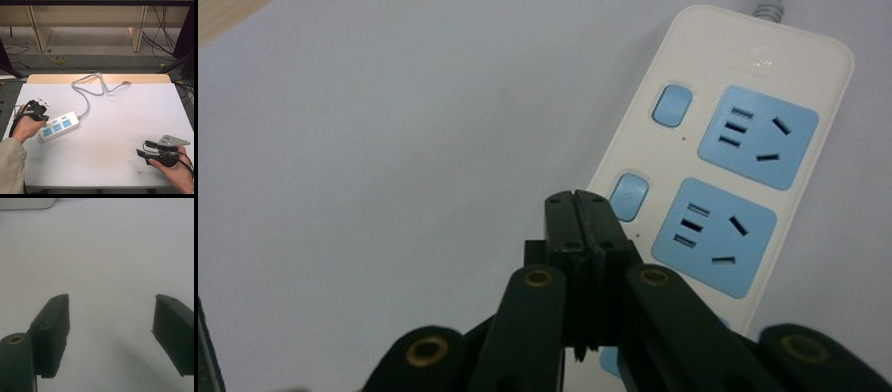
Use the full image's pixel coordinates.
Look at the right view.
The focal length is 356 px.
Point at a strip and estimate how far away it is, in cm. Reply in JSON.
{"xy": [724, 156], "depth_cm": 13.4}
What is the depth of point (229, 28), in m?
0.248
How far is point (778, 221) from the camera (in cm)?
12.5
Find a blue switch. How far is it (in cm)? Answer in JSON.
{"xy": [627, 197], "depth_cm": 13.7}
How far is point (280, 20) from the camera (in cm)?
24.2
